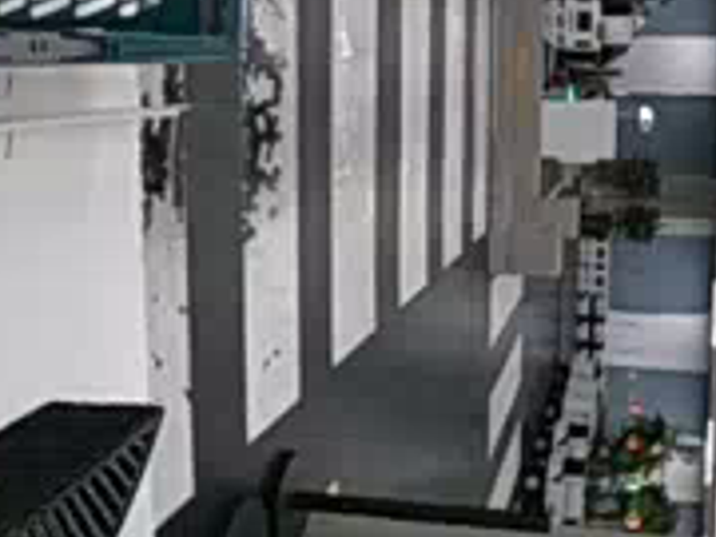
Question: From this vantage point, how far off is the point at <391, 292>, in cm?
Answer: 413.0 centimeters

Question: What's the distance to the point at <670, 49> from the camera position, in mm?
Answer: 13620 millimeters

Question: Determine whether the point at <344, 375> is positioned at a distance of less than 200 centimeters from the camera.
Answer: Nope

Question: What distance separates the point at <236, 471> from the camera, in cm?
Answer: 265.5 centimeters

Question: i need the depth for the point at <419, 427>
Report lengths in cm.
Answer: 482.3 centimeters

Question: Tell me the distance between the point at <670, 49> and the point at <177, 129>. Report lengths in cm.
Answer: 1317.9 centimeters

